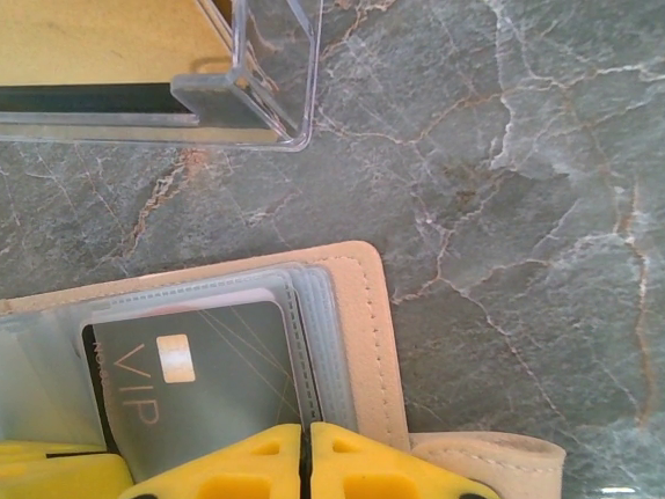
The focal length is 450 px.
hmm, the grey VIP card located at column 190, row 382... left of my hand or right? left
